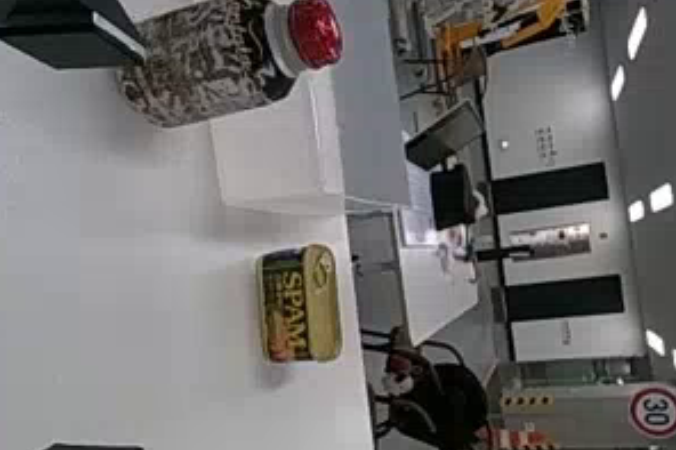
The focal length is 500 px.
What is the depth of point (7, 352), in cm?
22.2
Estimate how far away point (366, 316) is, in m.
3.13
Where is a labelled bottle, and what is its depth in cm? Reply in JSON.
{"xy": [231, 46], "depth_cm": 26.8}
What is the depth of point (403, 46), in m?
4.26
